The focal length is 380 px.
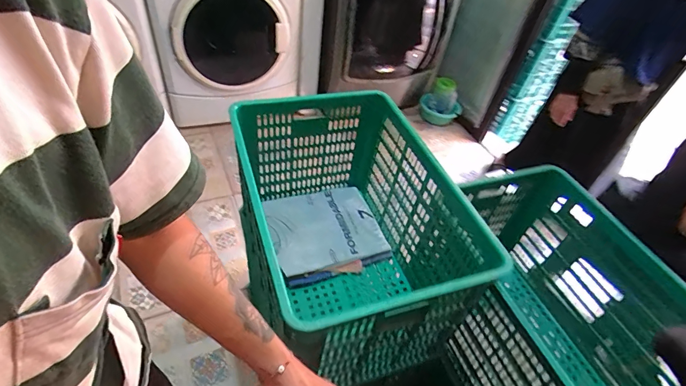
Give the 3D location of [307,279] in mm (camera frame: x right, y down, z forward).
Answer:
(-96, 232, 1024)

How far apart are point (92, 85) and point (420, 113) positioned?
90.15 inches

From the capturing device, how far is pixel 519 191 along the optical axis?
3.670 ft

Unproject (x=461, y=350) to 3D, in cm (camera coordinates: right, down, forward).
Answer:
(29.1, 38.7, 93.6)

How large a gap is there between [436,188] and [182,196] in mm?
614

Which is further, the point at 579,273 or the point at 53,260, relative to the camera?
the point at 579,273

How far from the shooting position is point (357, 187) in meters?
1.25

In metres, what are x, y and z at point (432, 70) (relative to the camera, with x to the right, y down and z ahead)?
(0.507, -0.696, 2.166)

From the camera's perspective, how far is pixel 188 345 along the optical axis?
1.31m

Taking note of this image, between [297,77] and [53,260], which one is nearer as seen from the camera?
[53,260]

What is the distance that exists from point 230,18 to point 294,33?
11.95 inches

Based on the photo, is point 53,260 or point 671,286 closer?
point 53,260

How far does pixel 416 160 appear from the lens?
0.94 meters

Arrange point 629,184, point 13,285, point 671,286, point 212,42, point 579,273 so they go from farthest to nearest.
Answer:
point 212,42 > point 629,184 > point 579,273 > point 671,286 > point 13,285

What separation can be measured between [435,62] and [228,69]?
1187 millimetres

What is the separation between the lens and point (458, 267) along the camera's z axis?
82.5 cm

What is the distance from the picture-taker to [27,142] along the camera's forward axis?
0.680 feet

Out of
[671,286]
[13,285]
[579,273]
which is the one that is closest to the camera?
[13,285]

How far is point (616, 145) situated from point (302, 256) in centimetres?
135.4

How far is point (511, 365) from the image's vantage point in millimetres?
771

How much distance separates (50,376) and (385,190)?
94.1cm

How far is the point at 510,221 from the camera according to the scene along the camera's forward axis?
1.22 metres

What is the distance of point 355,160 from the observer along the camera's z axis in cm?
122.2
